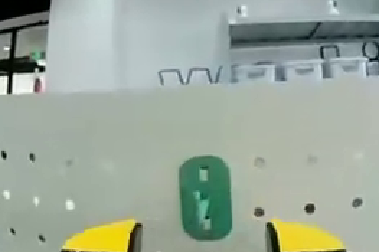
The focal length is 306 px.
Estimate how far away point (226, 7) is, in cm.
270.1
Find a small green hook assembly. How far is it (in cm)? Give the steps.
Pixel: (205, 197)
Edge pixels: (178, 200), (230, 196)
Apparent span = √((230 - 178)² + (200 - 196)²) = 52 px
Actual span ≈ 2.6 cm
Depth = focal length × actual span / apparent span = 306 × 2.6 / 52 = 15.3 cm
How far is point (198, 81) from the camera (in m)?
2.62
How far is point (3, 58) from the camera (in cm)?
346.3
